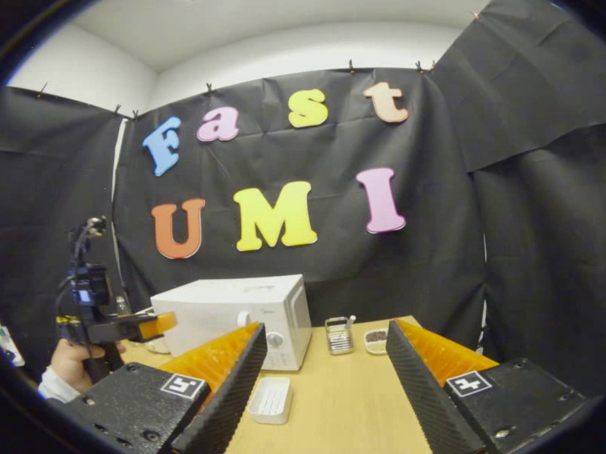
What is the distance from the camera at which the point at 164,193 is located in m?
1.07

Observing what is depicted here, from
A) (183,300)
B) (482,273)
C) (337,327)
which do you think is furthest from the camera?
(482,273)

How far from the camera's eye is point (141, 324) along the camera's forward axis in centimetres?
33.8

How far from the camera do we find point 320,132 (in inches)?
40.32

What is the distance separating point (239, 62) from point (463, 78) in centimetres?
133.5

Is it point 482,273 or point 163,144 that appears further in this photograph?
point 163,144

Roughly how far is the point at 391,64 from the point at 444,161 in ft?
2.51

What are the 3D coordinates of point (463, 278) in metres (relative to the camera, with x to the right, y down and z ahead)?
(0.674, 0.249, 0.845)

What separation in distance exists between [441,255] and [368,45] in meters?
1.47

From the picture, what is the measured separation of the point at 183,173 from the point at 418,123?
114.5 cm

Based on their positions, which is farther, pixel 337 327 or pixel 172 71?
pixel 172 71

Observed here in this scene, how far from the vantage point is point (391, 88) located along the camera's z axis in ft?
3.22

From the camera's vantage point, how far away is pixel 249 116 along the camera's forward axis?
1.08m

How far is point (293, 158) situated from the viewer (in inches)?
40.90

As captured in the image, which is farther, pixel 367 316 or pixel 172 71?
pixel 172 71

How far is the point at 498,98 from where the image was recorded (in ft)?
1.83

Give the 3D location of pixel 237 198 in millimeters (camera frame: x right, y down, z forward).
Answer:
(-297, -142, 1058)

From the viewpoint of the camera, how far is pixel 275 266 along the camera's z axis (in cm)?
101.1

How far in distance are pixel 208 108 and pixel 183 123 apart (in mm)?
165

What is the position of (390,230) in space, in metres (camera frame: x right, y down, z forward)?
(0.357, 0.018, 0.946)

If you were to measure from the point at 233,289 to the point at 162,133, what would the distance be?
3.362ft

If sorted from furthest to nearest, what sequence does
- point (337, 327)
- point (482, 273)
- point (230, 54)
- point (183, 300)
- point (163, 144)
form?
1. point (230, 54)
2. point (163, 144)
3. point (482, 273)
4. point (337, 327)
5. point (183, 300)

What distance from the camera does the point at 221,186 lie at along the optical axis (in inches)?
42.12
